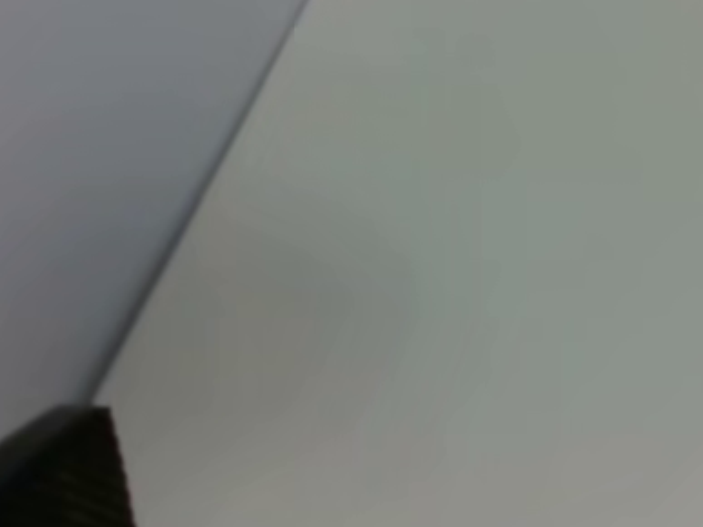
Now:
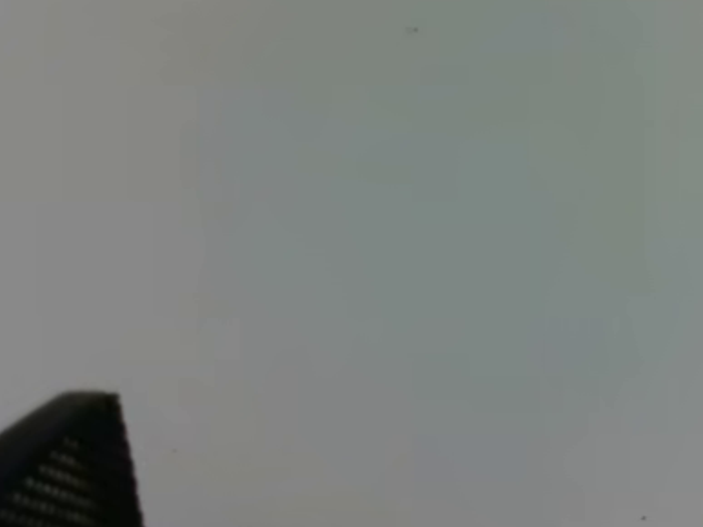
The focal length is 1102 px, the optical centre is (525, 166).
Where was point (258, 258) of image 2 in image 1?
[464, 518]
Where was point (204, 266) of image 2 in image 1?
[409, 503]
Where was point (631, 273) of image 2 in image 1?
out of view
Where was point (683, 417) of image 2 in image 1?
out of view
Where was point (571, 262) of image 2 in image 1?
out of view
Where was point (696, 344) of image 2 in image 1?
out of view
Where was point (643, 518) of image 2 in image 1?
out of view
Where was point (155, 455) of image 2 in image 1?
out of view
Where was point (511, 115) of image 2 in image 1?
out of view
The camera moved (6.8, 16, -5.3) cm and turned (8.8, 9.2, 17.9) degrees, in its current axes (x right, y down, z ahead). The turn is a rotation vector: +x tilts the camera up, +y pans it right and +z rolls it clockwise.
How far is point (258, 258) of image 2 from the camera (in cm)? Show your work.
Match in image 1: (464, 518)
Lens distortion: small
Without the rotation = (464, 518) rotated by (-8.8, -9.2, -17.9) degrees = (425, 751)
Parallax in y = 751 - 258 = 493 px
Pixels from centre = 751 - 166 = 585 px
Depth = (focal length · move down - pixels from centre · move ahead) / parallax = (1102 · 16 - 585 · (-5.3)) / 493 = (17632 - (-3100.5)) / 493 = 20732.5 / 493 = 42.1 cm
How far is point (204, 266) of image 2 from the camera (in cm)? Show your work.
Match in image 1: (409, 503)
Lens distortion: small
Without the rotation = (409, 503) rotated by (-8.8, -9.2, -17.9) degrees = (363, 757)
Parallax in y = 757 - 266 = 491 px
Pixels from centre = 757 - 166 = 591 px
Depth = (focal length · move down - pixels from centre · move ahead) / parallax = (1102 · 16 - 591 · (-5.3)) / 491 = (17632 - (-3132.3)) / 491 = 20764.3 / 491 = 42.3 cm
